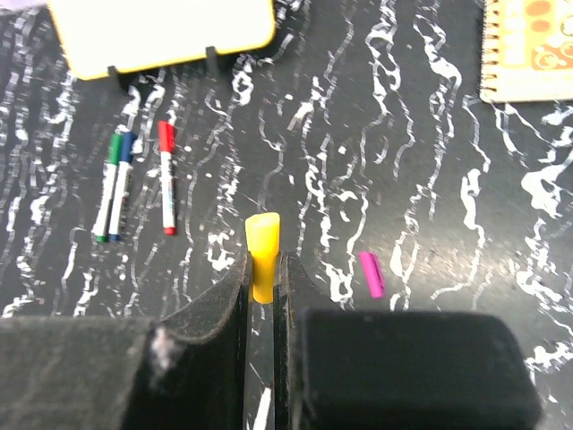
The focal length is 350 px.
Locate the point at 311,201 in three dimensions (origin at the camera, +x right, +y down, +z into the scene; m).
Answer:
(0.024, -0.017, 0.355)

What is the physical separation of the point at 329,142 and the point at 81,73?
1.171 ft

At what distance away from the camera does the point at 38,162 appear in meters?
0.519

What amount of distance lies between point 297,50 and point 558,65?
0.246 metres

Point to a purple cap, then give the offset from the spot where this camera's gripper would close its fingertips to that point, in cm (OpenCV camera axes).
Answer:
[371, 273], offset (8.2, 3.2, 16.1)

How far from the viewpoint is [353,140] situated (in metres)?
0.351

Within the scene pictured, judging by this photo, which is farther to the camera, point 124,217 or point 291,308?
point 124,217

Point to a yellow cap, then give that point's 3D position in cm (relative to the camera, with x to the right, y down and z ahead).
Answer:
[262, 253], at (-1.0, 1.4, 14.1)

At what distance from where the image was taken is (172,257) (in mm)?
401

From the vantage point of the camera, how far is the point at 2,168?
548 millimetres

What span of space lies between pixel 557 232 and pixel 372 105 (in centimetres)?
19.4

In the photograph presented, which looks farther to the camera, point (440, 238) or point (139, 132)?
point (139, 132)

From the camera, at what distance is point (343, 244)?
335 millimetres

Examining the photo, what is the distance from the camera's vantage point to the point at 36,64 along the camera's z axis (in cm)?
56.7

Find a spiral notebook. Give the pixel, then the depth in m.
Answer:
(528, 49), 0.298 m

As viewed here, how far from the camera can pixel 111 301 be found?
0.421m

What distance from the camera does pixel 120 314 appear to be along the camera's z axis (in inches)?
16.23

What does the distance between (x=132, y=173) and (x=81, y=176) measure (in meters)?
0.092

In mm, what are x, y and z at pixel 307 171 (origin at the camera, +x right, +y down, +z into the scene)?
(21, -48, 362)
